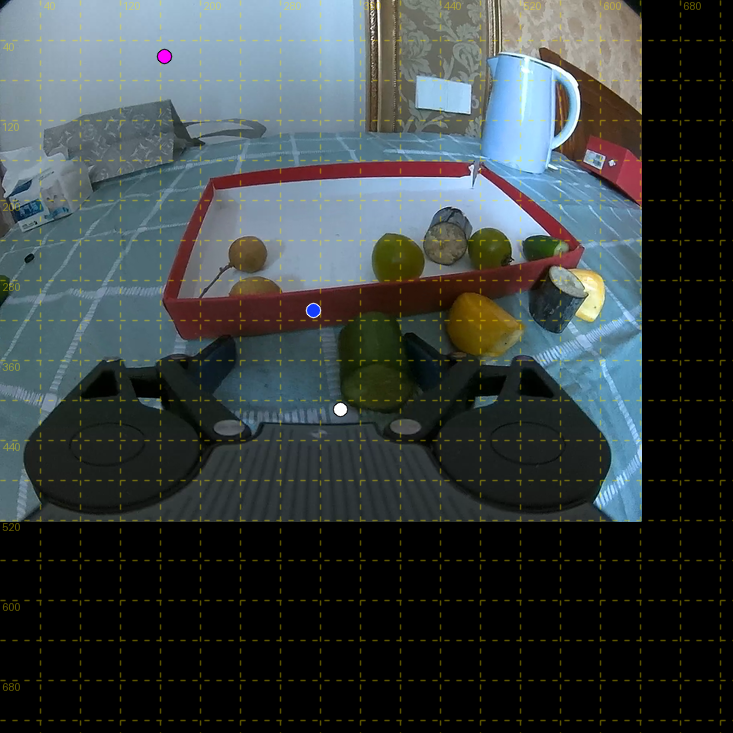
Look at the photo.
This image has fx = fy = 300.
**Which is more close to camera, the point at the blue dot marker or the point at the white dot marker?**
Comparing how far the point at the blue dot marker and the point at the white dot marker are from the camera, the nearer is the point at the white dot marker.

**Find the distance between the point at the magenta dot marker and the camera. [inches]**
The estimated depth of the point at the magenta dot marker from the camera is 21.7 inches.

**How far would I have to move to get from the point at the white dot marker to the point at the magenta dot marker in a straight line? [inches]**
The real-world distance between the point at the white dot marker and the point at the magenta dot marker is approximately 33.3 inches.

